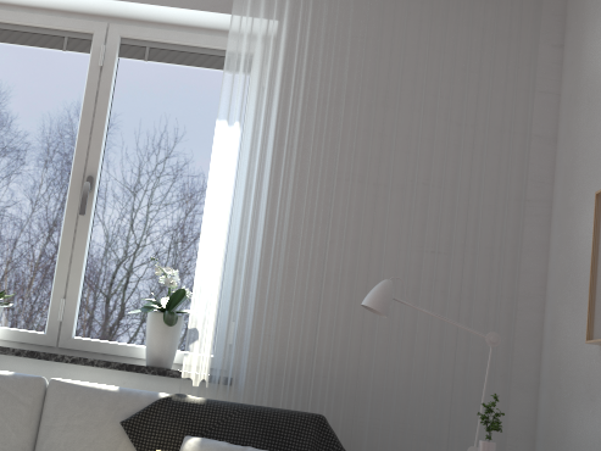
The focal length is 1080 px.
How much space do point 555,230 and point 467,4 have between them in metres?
1.00

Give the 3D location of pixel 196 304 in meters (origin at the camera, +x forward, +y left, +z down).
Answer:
(4.31, 0.41, 0.31)

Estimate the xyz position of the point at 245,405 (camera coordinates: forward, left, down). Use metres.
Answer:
(4.02, 0.20, 0.66)

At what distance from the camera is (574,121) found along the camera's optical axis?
436 centimetres

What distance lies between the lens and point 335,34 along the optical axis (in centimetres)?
451

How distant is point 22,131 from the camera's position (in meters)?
4.68

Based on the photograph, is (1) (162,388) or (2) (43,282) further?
(2) (43,282)

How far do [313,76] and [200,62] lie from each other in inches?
23.8

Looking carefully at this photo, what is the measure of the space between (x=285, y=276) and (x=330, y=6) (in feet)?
3.77

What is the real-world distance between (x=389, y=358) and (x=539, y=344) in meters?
0.62

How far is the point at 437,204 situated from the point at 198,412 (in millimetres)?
1282

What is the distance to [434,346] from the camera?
4.33 m

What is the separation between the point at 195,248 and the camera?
15.3 ft

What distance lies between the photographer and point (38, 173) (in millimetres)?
4660

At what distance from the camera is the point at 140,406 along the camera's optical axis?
3946 millimetres

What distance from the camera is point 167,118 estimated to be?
4737mm

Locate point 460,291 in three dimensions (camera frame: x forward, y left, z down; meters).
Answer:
(4.37, -0.63, 0.26)

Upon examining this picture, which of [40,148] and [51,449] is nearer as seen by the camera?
[51,449]

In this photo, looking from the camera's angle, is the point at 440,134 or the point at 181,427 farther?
the point at 440,134

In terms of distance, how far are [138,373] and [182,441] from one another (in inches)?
20.1

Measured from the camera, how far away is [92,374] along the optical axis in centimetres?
430

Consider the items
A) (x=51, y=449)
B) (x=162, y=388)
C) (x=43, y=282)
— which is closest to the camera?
(x=51, y=449)

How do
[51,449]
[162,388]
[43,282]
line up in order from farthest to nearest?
[43,282], [162,388], [51,449]
